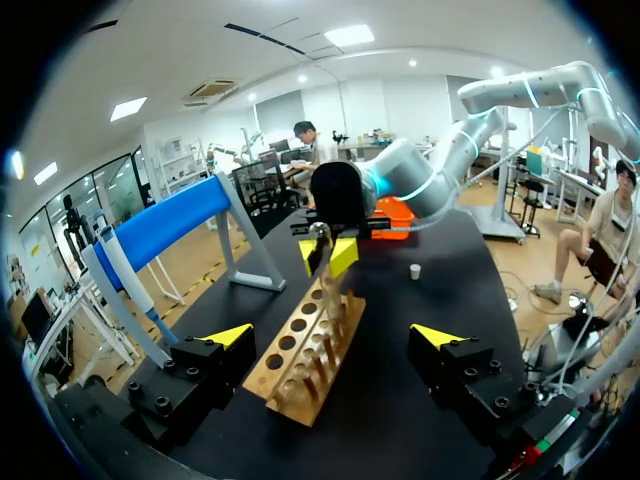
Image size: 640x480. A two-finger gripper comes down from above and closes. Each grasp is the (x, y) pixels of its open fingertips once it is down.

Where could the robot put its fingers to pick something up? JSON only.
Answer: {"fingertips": [[407, 266], [422, 283]]}

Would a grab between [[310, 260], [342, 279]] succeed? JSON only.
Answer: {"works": false, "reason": "off_balance"}

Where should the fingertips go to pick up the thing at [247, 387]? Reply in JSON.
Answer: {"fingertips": [[310, 276], [339, 272]]}

